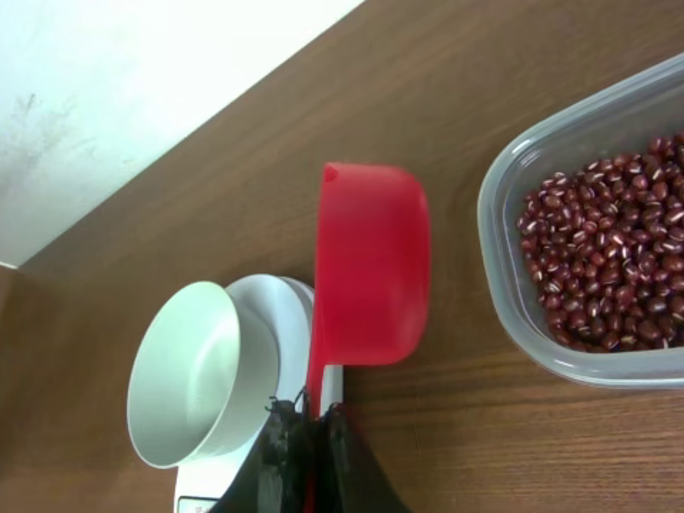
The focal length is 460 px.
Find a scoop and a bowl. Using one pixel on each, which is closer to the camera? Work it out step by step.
Scoop: pixel (372, 272), depth ≈ 9.2 cm
Bowl: pixel (204, 376), depth ≈ 35.2 cm
Comparison: 9.2 < 35.2
Closer: scoop
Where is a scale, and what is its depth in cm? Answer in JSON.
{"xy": [274, 297], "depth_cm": 33.7}
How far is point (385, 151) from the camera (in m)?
0.38
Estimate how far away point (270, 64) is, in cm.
54.9
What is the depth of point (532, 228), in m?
0.21
